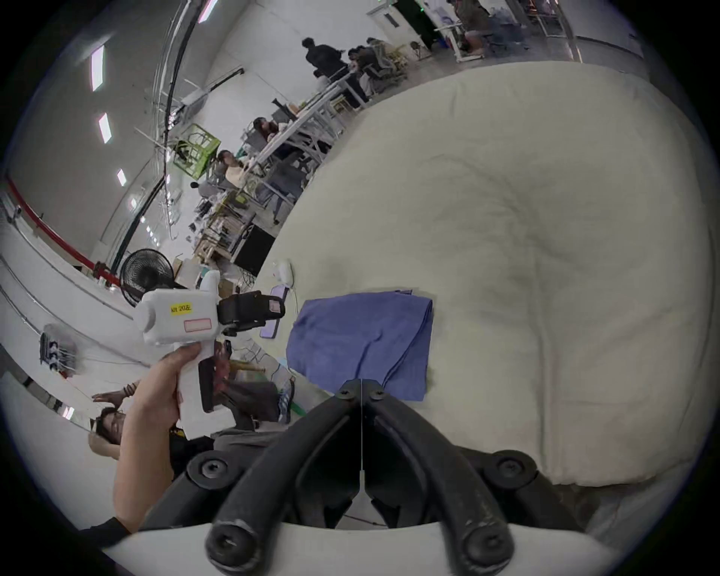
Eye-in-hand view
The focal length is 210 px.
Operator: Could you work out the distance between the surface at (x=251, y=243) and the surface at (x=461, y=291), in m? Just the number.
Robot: 1.741
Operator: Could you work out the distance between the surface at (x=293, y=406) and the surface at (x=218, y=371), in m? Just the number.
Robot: 0.972
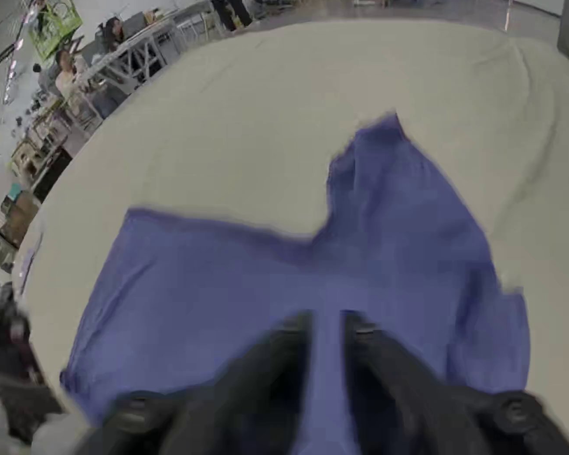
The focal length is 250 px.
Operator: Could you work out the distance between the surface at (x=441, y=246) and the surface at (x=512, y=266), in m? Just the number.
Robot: 0.134
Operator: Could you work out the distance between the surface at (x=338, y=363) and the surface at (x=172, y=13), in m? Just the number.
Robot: 2.606
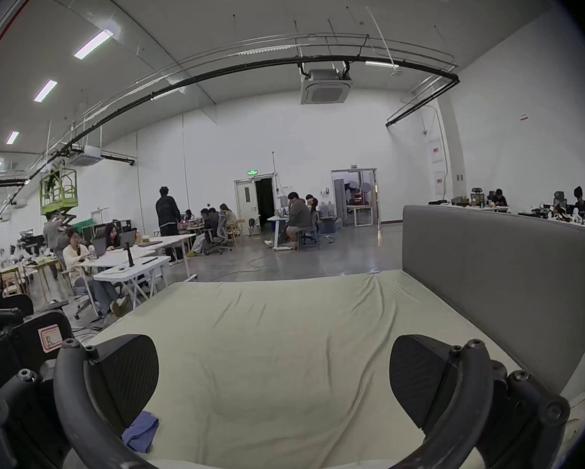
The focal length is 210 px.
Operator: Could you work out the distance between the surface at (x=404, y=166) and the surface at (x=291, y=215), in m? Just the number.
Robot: 5.464
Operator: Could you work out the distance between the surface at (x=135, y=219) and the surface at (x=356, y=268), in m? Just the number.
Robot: 8.861
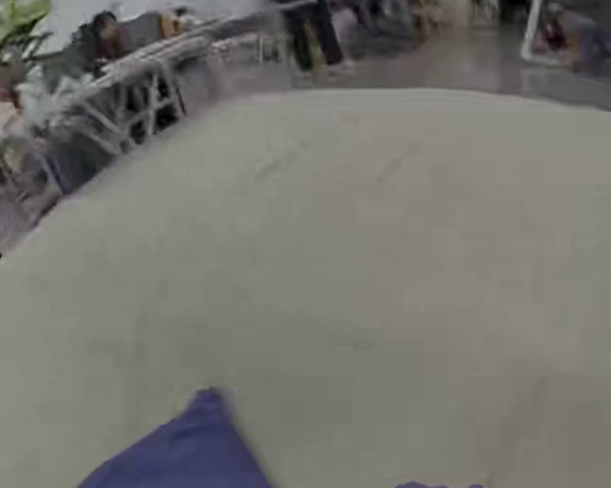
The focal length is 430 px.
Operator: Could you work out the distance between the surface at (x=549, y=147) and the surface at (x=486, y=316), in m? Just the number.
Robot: 0.521
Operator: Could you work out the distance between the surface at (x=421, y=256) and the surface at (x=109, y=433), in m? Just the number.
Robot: 0.403
